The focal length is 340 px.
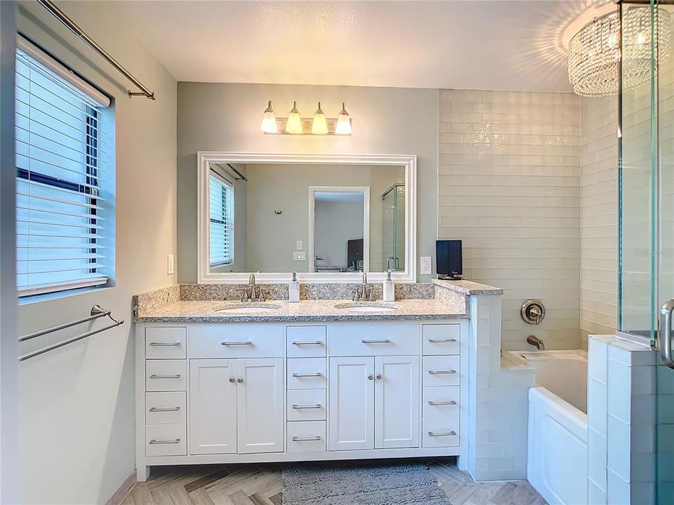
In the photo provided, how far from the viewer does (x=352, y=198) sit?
7.82 feet

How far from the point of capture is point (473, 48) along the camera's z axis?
75.1 inches

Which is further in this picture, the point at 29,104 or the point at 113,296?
the point at 113,296

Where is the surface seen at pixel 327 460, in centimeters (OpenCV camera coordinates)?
(-5, 116, 189)

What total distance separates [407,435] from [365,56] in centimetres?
217

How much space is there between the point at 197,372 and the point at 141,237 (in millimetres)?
785

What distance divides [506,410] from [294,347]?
1.18 meters

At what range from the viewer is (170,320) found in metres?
1.79

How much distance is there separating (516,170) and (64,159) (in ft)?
8.57

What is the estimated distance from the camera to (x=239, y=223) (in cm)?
237

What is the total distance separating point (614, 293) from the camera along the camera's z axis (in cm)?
222

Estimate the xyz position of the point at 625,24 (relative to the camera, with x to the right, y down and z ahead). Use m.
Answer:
(1.13, -0.90, 1.33)

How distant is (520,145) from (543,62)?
0.55m

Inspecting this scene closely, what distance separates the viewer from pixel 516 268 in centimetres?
246

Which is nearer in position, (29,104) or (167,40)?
(29,104)

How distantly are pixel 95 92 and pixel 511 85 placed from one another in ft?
8.08

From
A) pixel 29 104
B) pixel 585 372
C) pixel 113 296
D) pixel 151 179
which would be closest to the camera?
pixel 29 104

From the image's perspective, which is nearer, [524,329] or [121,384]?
[121,384]

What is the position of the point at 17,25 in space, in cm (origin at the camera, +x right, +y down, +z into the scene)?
(-102, -72, 108)

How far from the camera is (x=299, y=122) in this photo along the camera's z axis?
2.25 meters

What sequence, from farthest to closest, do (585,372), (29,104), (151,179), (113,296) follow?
(585,372) → (151,179) → (113,296) → (29,104)

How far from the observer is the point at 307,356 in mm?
1832

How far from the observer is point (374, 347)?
1854 mm
